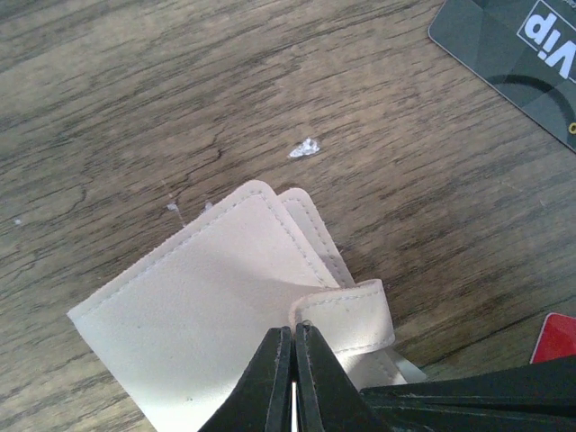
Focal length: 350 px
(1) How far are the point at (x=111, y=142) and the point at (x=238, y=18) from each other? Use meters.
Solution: 0.057 meters
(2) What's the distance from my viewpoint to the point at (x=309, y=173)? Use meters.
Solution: 0.120 meters
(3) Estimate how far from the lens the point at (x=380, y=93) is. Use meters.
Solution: 0.120 meters
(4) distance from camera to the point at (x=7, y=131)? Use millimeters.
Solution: 107 millimeters
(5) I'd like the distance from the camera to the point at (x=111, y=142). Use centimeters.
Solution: 11.1 centimeters
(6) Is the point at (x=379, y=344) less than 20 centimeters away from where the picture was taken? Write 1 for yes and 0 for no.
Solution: 1
